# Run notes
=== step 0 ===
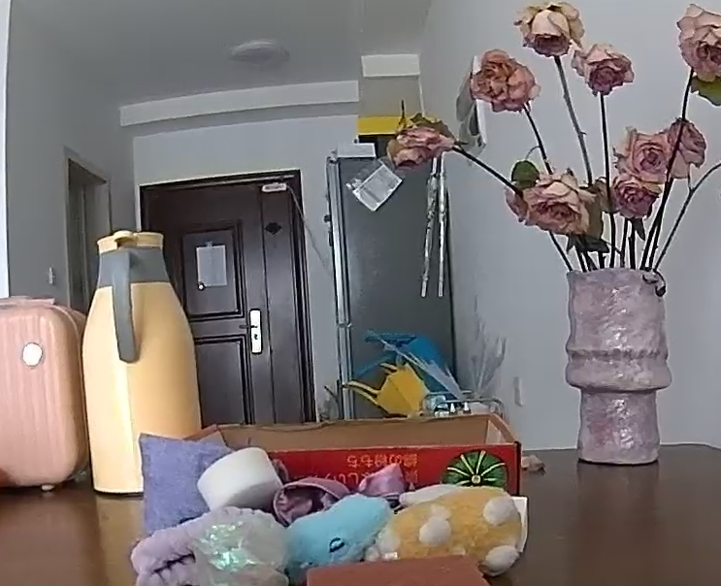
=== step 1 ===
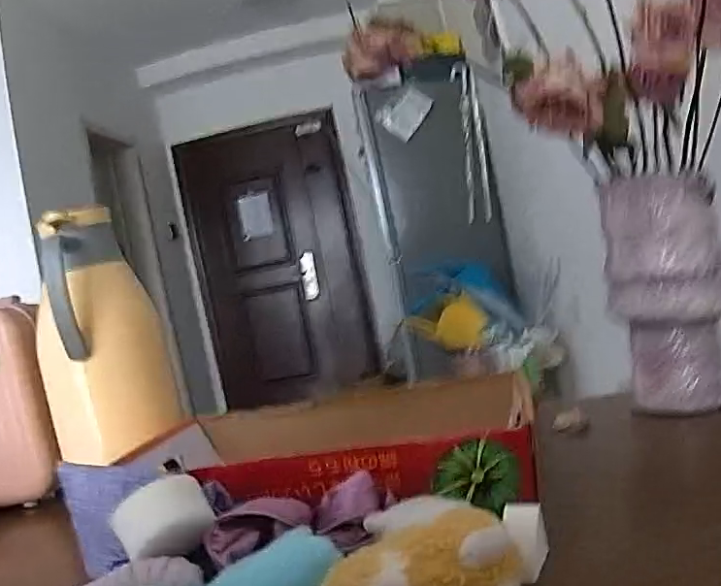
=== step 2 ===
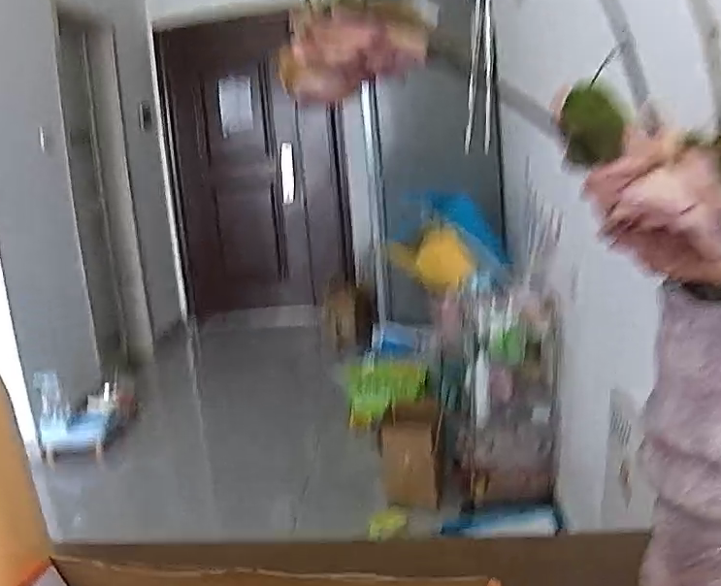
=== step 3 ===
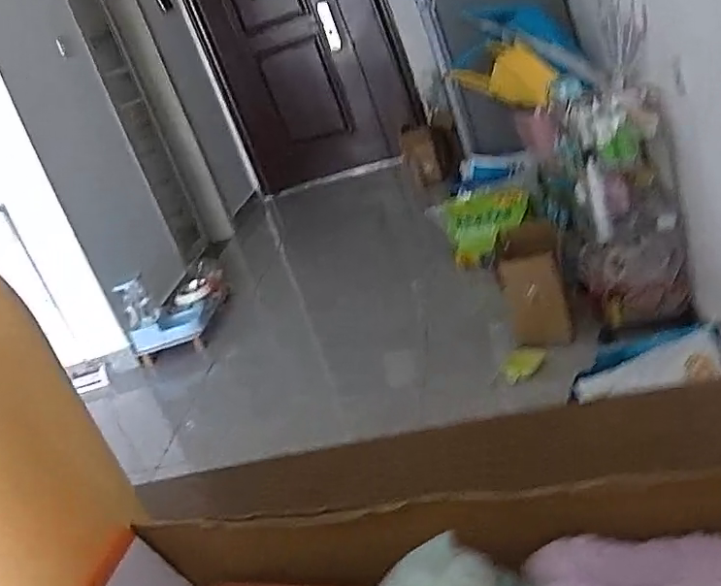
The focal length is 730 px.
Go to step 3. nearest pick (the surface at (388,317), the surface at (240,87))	The surface at (388,317)
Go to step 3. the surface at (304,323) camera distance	2.732m
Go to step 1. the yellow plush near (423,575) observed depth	0.302m
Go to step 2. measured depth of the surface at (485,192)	3.017m
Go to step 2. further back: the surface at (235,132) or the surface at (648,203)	The surface at (235,132)
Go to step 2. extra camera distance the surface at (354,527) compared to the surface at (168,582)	1.652m
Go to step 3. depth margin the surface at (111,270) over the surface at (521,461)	2.444m
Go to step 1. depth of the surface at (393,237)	3.365m
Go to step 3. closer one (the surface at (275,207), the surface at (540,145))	The surface at (540,145)
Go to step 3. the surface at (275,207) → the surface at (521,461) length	4.217m
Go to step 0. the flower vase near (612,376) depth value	0.840m
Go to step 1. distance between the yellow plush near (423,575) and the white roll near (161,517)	0.166m
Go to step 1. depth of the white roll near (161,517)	0.386m
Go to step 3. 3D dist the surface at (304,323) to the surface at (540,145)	1.094m
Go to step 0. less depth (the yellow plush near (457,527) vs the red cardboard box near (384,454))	The yellow plush
